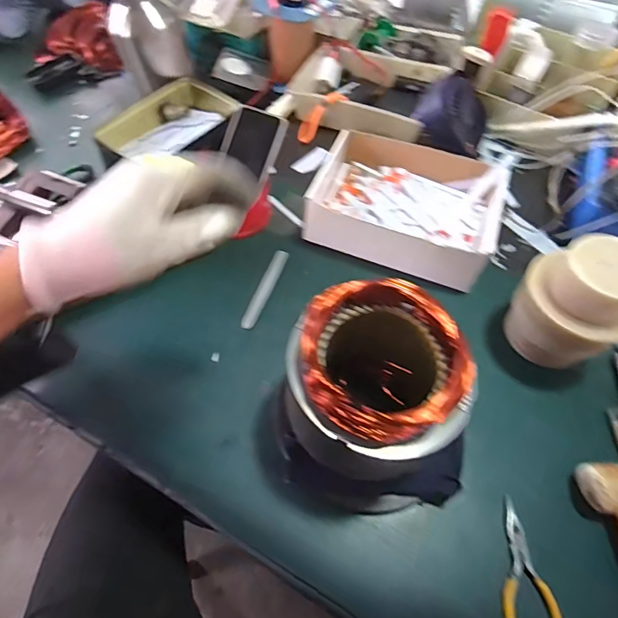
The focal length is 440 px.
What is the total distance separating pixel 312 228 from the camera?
624mm

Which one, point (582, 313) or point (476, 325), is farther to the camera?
point (476, 325)

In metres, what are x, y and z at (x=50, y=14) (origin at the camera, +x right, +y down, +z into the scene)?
(-0.634, -0.722, 0.974)

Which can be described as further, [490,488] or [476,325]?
[476,325]

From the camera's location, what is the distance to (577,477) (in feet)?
1.597

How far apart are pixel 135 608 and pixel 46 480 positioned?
2.727 ft

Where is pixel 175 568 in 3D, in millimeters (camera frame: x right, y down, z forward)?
(-190, 363, 624)

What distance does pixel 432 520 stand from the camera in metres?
0.476

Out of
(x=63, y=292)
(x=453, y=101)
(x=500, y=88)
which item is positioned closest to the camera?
(x=63, y=292)

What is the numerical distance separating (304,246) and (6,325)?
441mm

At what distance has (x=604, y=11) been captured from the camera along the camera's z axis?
72.9 centimetres

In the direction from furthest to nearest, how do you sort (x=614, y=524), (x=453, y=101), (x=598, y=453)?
(x=453, y=101) > (x=598, y=453) > (x=614, y=524)

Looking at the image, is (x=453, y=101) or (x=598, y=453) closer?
(x=598, y=453)

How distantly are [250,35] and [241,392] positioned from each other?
714mm

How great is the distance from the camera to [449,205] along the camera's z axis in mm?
651

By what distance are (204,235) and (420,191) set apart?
466mm

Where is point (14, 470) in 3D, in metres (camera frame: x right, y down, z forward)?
(-0.807, 0.439, 1.155)

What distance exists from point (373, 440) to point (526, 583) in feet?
0.752

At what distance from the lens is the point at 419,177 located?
0.686 meters

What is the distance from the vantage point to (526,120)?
2.396ft

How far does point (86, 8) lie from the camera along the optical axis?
89.0cm

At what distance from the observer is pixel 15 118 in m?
0.715

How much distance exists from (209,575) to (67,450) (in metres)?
0.530
